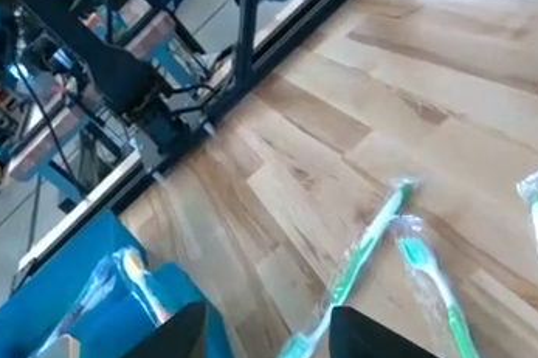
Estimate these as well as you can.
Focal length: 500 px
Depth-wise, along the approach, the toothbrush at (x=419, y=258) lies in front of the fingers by 0.235 meters.
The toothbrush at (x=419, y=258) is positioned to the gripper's right.
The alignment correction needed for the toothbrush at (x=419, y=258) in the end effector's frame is 0.125 meters right and 0.072 meters down.
